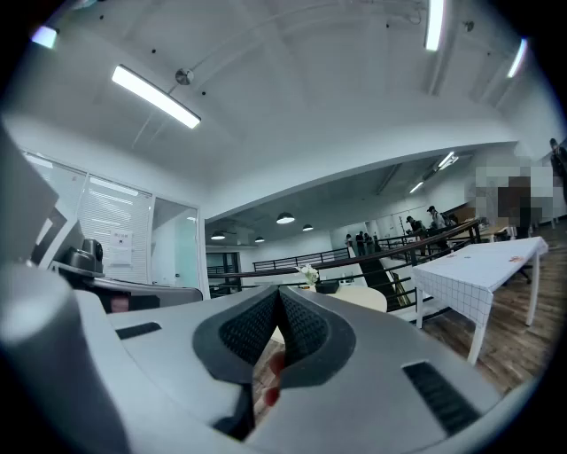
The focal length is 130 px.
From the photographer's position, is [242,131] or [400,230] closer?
[242,131]

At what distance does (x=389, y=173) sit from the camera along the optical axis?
3.50 m

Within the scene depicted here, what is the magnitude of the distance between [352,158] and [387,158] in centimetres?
42.6

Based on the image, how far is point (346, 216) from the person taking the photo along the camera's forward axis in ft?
16.48

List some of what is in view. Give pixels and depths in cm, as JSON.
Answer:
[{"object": "round table", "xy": [354, 297], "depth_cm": 86.4}]

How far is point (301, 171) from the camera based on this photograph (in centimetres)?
162.8

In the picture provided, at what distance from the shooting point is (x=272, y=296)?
0.10m

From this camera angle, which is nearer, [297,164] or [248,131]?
[297,164]

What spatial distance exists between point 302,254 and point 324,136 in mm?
4789

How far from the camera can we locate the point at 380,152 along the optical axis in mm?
1265

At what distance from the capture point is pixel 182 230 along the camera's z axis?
83.67 inches

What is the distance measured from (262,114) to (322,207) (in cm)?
425.2

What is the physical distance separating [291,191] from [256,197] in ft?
1.65

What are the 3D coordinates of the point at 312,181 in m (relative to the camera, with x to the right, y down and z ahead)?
(0.369, -0.512, 1.567)

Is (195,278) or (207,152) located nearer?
(195,278)

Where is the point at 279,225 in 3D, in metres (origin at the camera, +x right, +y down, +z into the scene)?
(-0.112, 0.107, 5.833)

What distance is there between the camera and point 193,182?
2.05 meters

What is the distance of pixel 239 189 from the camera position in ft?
6.55
